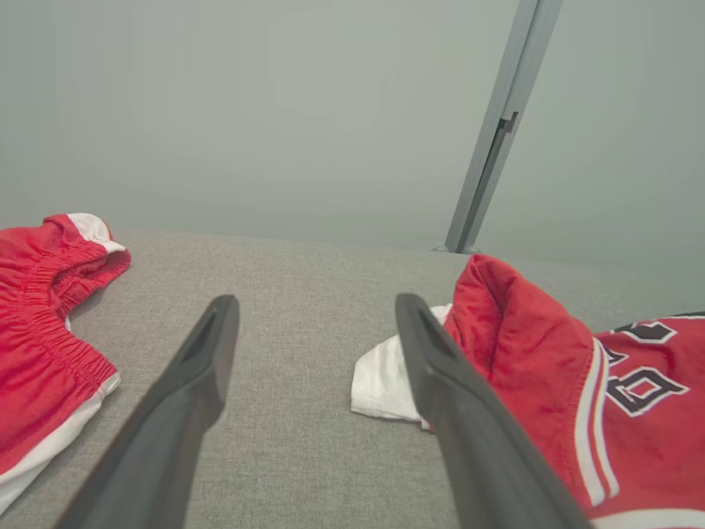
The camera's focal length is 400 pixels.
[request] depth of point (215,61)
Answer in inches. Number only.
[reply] 23.7
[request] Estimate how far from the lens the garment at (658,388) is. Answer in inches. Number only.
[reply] 9.8
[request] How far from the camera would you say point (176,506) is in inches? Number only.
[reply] 2.4
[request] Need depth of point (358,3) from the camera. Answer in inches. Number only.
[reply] 23.2
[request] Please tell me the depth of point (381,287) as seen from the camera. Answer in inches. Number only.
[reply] 15.0
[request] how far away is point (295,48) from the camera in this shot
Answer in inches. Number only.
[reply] 23.9
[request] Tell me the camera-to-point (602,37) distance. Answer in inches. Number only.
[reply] 25.8
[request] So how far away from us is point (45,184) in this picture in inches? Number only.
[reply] 25.9
